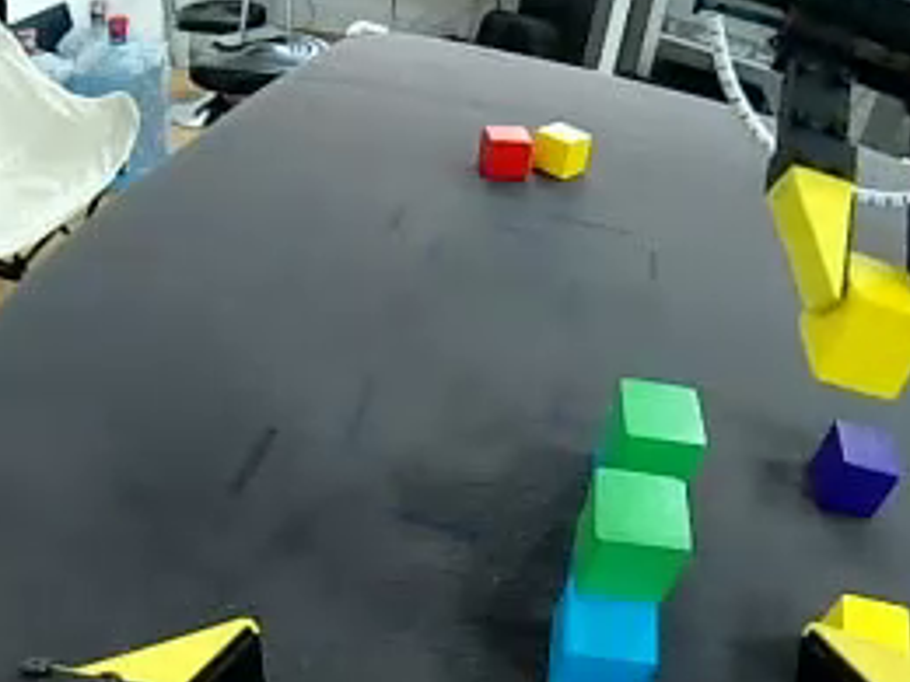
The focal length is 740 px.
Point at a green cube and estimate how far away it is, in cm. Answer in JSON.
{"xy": [628, 557], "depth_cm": 21.8}
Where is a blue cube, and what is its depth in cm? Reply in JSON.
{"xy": [607, 638], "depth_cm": 22.0}
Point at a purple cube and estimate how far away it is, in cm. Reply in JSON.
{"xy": [855, 463], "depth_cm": 30.5}
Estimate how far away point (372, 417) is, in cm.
32.0
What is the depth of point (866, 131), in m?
2.653
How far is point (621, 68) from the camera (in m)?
2.551
